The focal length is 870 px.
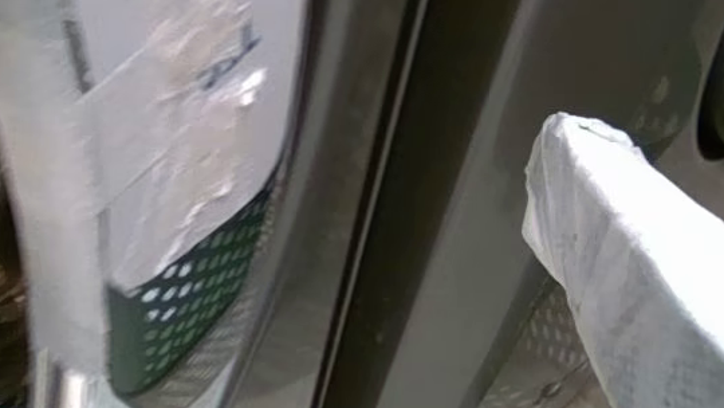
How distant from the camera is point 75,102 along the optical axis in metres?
0.104

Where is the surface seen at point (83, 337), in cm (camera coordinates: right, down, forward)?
(-4.4, 2.1, 13.6)

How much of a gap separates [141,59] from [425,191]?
0.621 feet

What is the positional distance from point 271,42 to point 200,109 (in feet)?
0.060

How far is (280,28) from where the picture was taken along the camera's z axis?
14.2 cm

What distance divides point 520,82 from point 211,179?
0.148 meters

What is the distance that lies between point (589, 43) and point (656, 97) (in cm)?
6.9

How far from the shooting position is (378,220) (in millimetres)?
304

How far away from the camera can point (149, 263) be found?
0.138 metres

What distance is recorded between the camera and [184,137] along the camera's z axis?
131 mm

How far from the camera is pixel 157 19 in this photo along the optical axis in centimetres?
11.1

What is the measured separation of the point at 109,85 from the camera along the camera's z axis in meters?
0.109

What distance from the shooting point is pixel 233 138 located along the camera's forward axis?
14.4 centimetres

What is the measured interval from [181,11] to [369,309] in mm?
240

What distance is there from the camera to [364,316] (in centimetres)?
34.9

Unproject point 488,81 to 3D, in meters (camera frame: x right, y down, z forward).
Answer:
(0.035, -0.036, 0.264)

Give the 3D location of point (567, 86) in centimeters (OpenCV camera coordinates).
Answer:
(6.1, -3.7, 28.7)
